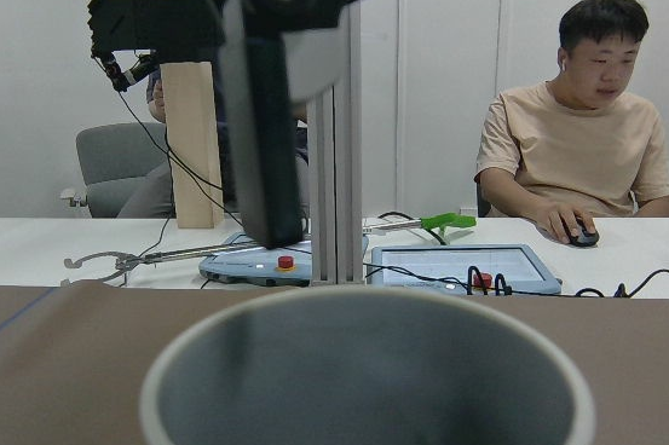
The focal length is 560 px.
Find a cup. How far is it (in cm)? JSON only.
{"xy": [327, 397], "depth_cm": 14.7}
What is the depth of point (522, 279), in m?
0.923
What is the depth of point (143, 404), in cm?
10.1
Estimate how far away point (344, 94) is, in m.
0.622
